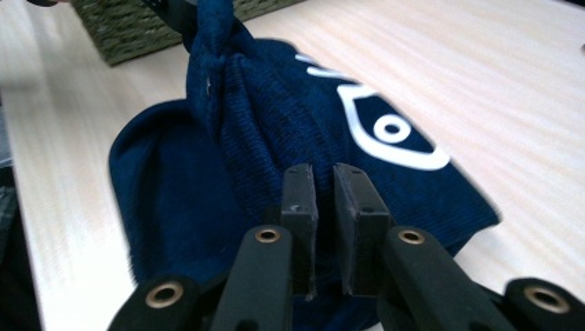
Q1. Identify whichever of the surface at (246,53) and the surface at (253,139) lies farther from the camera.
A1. the surface at (246,53)

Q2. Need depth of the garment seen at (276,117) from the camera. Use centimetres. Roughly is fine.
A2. approximately 12 cm

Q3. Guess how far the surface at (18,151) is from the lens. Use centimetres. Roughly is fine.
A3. approximately 24 cm

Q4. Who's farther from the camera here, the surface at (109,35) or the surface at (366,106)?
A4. the surface at (109,35)

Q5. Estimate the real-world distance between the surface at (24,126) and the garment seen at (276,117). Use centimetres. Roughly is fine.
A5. approximately 27 cm

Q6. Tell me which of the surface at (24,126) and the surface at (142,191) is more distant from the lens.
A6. the surface at (24,126)

